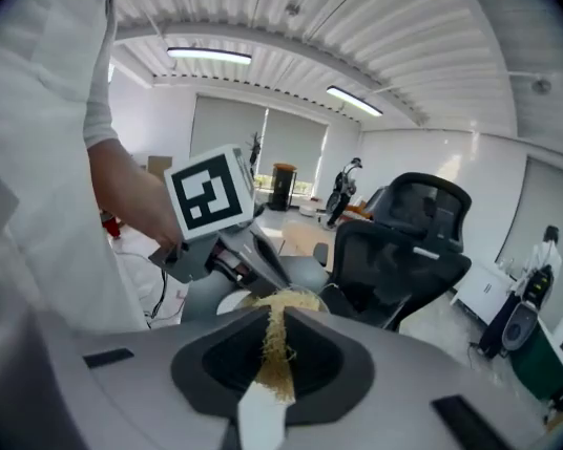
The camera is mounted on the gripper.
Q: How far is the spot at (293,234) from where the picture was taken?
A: About 169 cm.
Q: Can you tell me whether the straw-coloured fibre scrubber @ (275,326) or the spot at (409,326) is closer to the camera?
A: Closer: the straw-coloured fibre scrubber @ (275,326)
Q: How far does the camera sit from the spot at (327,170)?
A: 413 cm.
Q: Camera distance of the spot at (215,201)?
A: Approximately 12 cm.
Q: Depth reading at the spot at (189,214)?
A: I'd estimate 12 cm.
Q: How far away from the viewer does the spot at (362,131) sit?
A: The camera is 386 cm from the spot at (362,131).
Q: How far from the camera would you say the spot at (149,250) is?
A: About 154 cm from the camera.
